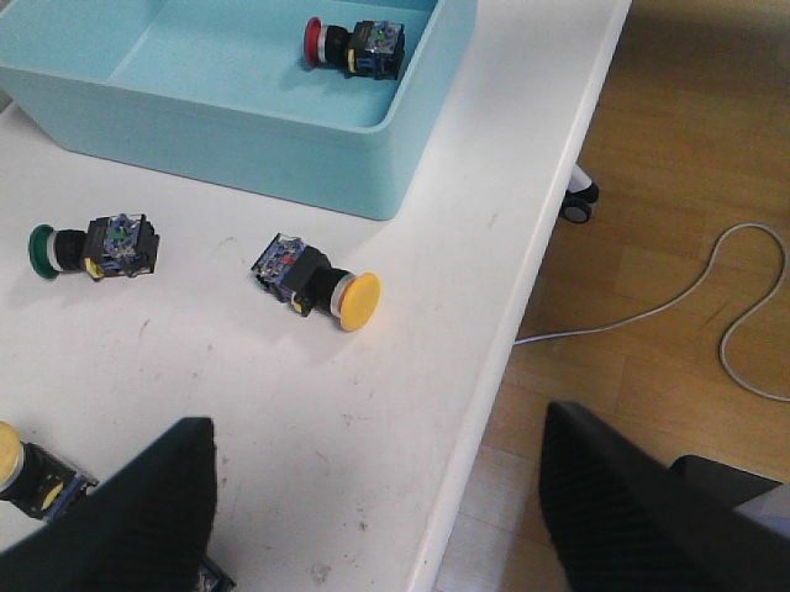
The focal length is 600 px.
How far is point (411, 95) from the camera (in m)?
0.37
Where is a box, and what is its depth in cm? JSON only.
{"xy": [269, 114], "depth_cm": 35.5}
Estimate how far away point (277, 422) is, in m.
0.36
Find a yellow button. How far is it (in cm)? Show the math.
Location: (361, 296)
Edges: (349, 329), (368, 273)
Span in pixels = sqrt((368 - 349)^2 + (329 - 273)^2) = 59 px
Actual span ≈ 3.7 cm
Depth = focal length * actual span / span in pixels = 600 * 3.7 / 59 = 37.6 cm
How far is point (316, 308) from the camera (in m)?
0.40
